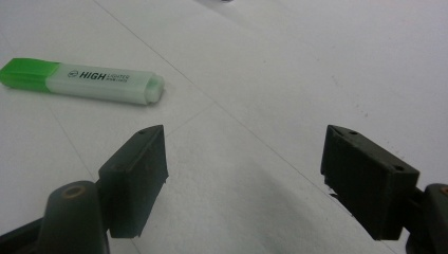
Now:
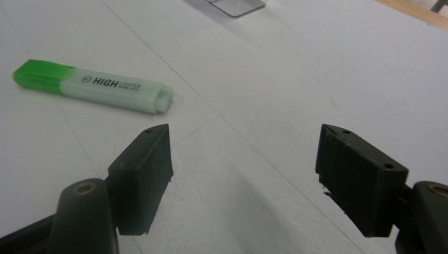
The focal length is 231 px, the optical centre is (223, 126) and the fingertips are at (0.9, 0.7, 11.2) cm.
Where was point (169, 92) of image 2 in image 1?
[160, 81]
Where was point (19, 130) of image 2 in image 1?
[7, 131]
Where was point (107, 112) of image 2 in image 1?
[97, 107]
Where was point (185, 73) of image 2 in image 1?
[176, 61]
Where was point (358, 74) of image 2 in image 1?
[361, 49]
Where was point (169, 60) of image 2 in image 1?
[159, 50]
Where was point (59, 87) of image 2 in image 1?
[45, 84]
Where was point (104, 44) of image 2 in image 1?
[91, 39]
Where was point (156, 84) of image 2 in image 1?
[146, 73]
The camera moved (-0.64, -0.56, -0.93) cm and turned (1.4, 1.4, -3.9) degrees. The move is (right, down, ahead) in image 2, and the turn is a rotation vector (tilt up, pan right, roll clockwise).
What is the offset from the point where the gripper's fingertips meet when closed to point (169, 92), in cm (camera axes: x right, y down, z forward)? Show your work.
In image 1: (160, 81)
Lens distortion: small
Without the rotation = (160, 81) rotated by (-1.4, -1.4, 3.9) degrees = (157, 82)
Shift in x = 157 - 169 = -12 px
Pixels from centre = 157 - 223 = -66 px
Depth = (focal length * move right - pixels from centre * move ahead) / shift = (231 * (-0.64) - (-66) * (-0.93)) / (-12) = (-147.84 - 61.38) / (-12) = -209.22 / (-12) = 17.4 cm
Right of the camera = (x - centre x) * depth / focal length = (169 - 223) * 17.4 / 231 = -4.1 cm
Down from the camera = (y - centre y) * depth / focal length = (92 - 126) * 17.4 / 231 = -2.6 cm
From the fingertips = (right, down, depth) - fingertips = (-4.1, -2.6, 17.4) - (0.9, 0.7, 11.2) = (-5.0, -3.3, 6.2) cm
Would the fingertips close on that exact spot? no
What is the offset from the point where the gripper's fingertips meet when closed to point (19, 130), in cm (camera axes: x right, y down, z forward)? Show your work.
In image 1: (7, 131)
Lens distortion: small
Without the rotation = (7, 131) rotated by (-1.4, -1.4, 3.9) degrees = (-4, 122)
Shift in x = -4 - 19 = -23 px
Pixels from centre = -4 - 223 = -227 px
Depth = (focal length * move right - pixels from centre * move ahead) / shift = (231 * (-0.64) - (-227) * (-0.93)) / (-23) = (-147.84 - 211.11) / (-23) = -358.95 / (-23) = 15.6 cm
Right of the camera ≈ -14.0 cm
Down from the camera ≈ 0.3 cm
From the fingertips = (right, down, depth) - fingertips = (-14.0, 0.3, 15.6) - (0.9, 0.7, 11.2) = (-14.9, -0.4, 4.4) cm
Would the fingertips close on that exact spot? no
